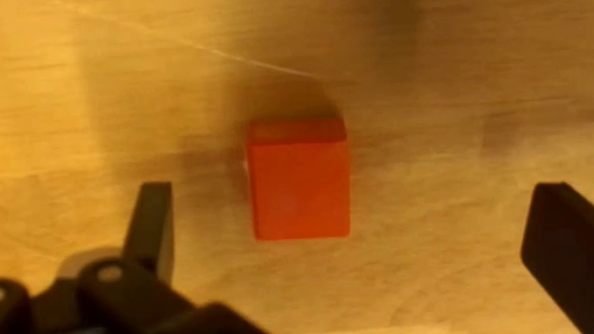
Q1. Is the surface at 468,253 or is the surface at 75,297 the farther one from the camera?
[A] the surface at 75,297
[B] the surface at 468,253
A1. B

Q2. Is the surface at 148,205 or is the surface at 175,91 the farther one from the camera?
[A] the surface at 175,91
[B] the surface at 148,205
A2. A

Q3. Along the viewing direction, how far away is the surface at 299,60?
[A] 10.2 cm
[B] 18.8 cm
A3. B

